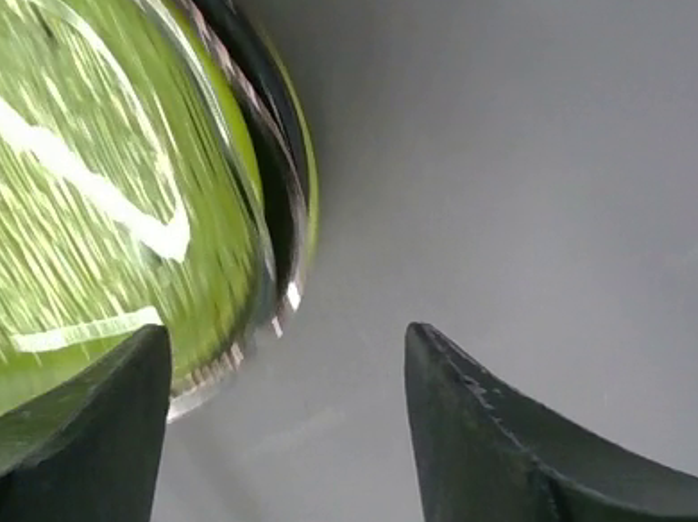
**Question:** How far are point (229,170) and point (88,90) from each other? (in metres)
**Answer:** Best guess: 0.036 m.

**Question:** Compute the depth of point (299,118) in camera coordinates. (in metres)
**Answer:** Somewhere near 0.187 m.

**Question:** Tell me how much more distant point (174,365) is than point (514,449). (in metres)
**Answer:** Around 0.100 m, I think.

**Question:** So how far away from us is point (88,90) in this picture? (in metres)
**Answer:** Depth: 0.153 m.

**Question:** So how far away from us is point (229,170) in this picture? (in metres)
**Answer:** Approximately 0.159 m.

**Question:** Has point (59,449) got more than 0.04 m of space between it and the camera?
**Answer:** Yes.

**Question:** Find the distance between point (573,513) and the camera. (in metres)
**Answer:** Its depth is about 0.063 m.

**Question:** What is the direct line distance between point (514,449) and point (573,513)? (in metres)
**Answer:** My estimate is 0.022 m.

